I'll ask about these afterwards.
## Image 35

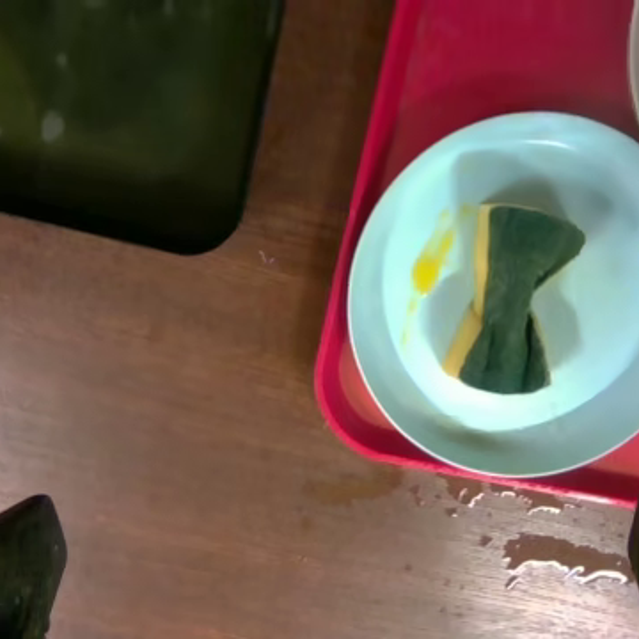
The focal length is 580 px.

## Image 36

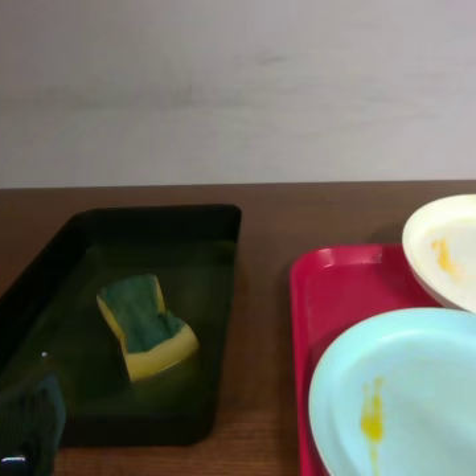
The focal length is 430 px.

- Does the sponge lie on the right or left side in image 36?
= left
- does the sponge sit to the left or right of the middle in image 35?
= right
